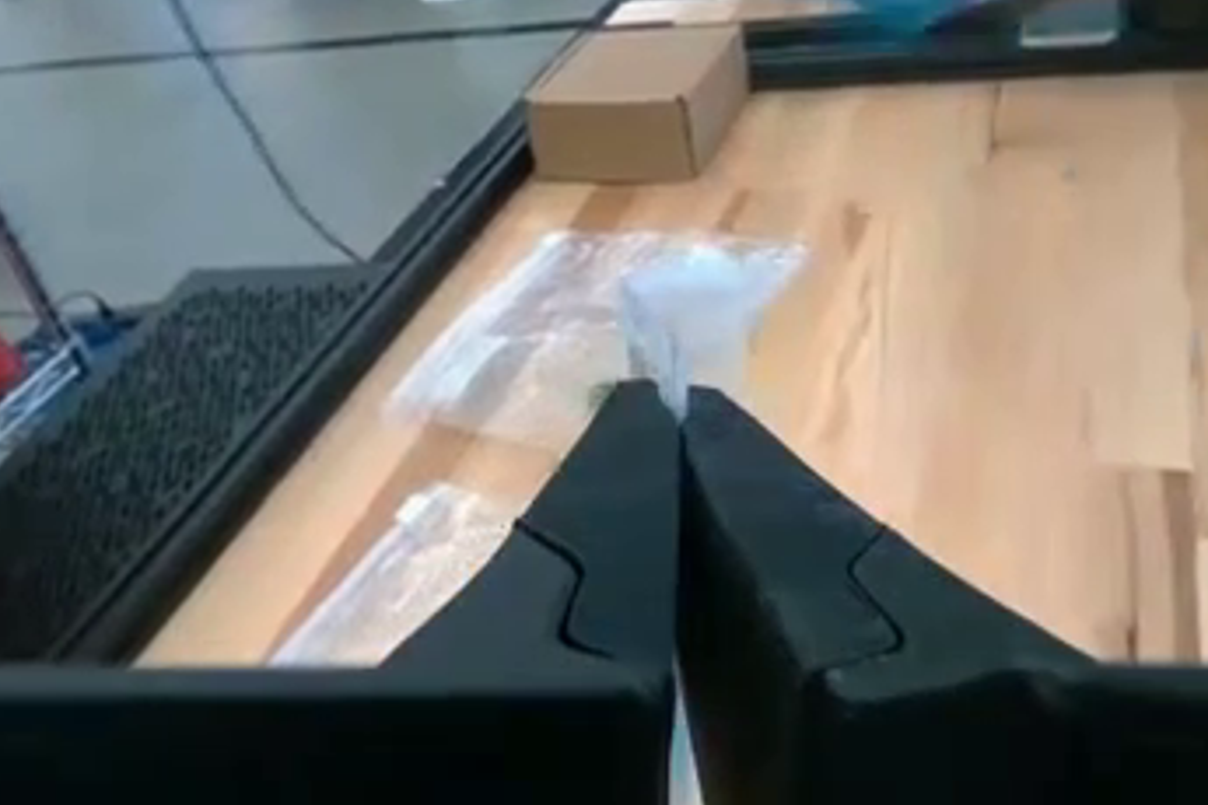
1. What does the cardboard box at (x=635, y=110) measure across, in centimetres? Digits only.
12.9
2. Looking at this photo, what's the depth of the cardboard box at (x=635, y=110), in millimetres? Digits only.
645
